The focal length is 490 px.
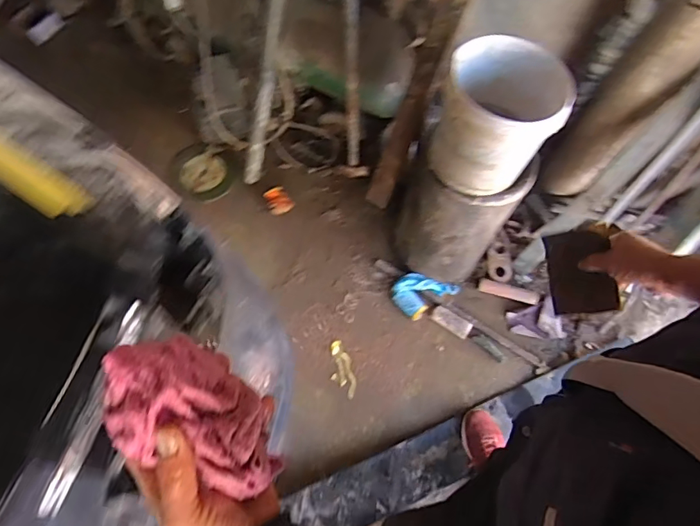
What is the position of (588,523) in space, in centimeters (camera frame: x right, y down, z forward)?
(12.6, 13.8, 25.8)

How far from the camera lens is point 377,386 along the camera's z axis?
1497 mm

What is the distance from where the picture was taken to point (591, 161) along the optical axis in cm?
154.3

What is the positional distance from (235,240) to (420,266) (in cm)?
60.4

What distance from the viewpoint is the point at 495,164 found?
3.533 ft

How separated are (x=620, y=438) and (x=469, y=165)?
869 mm

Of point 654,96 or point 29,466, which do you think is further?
point 654,96

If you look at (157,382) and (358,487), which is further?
(358,487)

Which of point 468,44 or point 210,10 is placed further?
point 210,10

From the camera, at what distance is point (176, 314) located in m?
0.73

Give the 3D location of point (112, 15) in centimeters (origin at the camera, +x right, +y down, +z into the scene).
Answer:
(-95.9, -99.8, 196.9)

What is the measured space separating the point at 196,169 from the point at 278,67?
449 millimetres

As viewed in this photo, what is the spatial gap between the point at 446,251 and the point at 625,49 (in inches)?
26.86

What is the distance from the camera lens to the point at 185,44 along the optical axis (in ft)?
5.44

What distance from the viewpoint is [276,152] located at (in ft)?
5.79

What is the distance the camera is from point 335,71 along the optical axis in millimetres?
1549

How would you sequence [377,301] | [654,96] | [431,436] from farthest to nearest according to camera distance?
[377,301]
[431,436]
[654,96]

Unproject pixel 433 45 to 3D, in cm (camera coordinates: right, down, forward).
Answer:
(21.4, -55.5, 124.8)

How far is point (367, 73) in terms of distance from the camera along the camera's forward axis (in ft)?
4.63

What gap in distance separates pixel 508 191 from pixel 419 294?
49.5cm

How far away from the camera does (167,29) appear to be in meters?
1.62

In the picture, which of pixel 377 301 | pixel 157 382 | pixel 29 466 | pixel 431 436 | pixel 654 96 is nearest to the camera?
pixel 157 382

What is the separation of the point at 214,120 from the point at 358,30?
57.5cm
